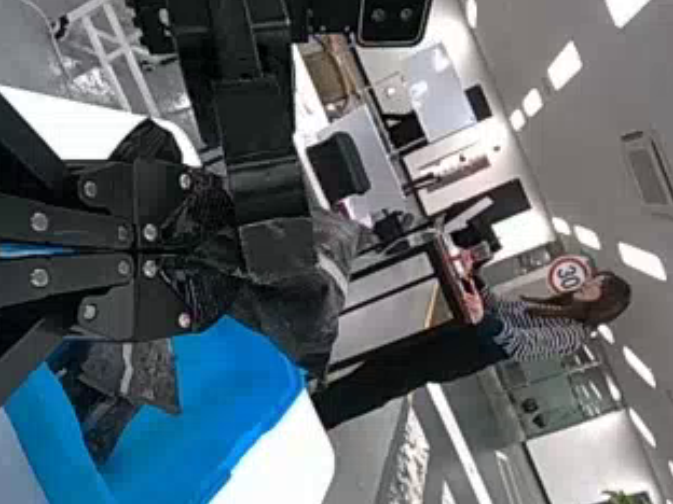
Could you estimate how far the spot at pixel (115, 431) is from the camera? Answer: It's roughly 39.3 centimetres from the lens.
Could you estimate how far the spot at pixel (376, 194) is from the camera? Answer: It's roughly 175.0 centimetres from the lens.
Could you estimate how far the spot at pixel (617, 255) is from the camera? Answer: It's roughly 469.1 centimetres from the lens.
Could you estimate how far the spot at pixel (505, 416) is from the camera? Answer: It's roughly 635.9 centimetres from the lens.
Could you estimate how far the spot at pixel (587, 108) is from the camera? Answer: It's roughly 426.4 centimetres from the lens.
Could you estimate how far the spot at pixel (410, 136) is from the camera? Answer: It's roughly 612.9 centimetres from the lens.
